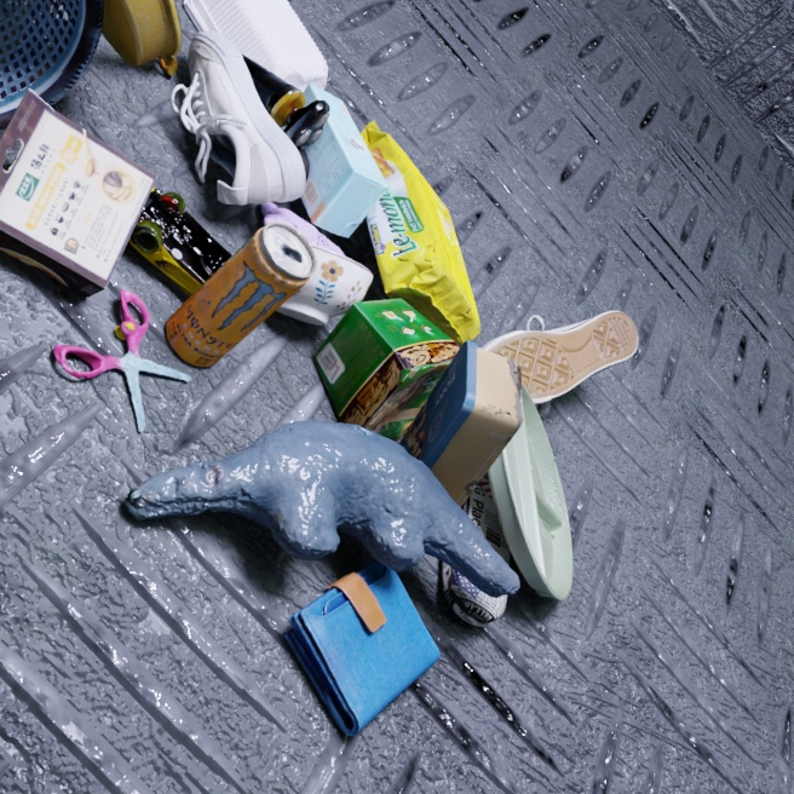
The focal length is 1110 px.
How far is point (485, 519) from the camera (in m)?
1.036
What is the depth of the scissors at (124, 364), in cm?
90.5
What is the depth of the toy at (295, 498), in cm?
92.2
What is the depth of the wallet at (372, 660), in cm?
90.6
